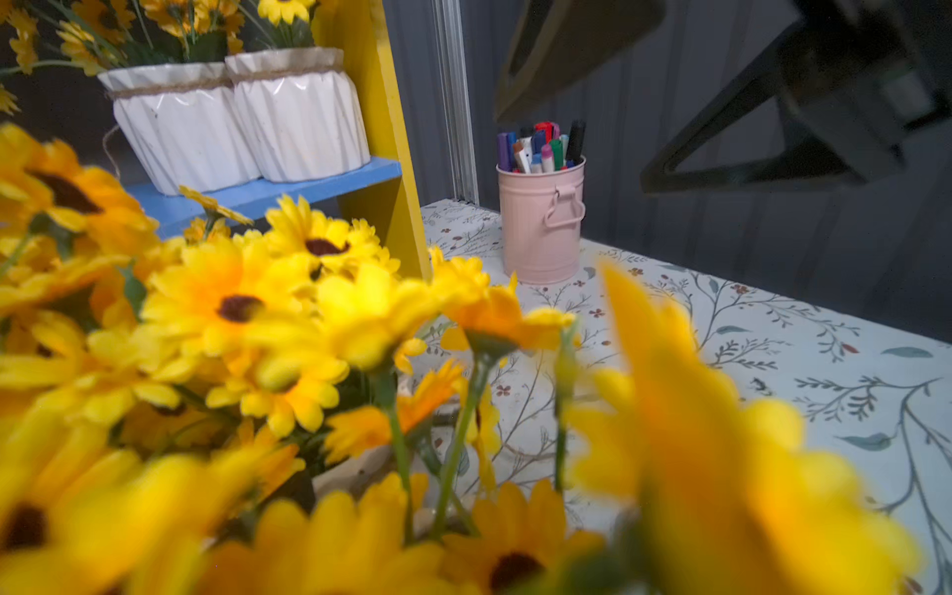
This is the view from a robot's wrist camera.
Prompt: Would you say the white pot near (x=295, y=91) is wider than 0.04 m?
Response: yes

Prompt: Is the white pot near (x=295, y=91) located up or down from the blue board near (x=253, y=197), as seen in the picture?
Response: up

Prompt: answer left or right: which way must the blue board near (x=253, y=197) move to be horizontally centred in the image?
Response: right

